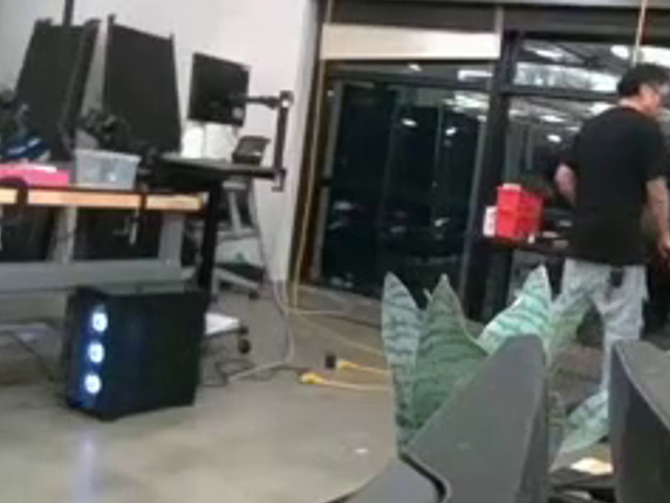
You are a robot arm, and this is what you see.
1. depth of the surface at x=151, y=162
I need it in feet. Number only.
12.9
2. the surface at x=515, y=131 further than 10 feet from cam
Yes
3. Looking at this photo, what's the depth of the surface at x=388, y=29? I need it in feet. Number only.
18.4
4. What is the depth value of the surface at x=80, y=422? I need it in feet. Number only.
11.8
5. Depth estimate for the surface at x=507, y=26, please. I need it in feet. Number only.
17.0
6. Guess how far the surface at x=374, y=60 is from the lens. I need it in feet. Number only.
18.7
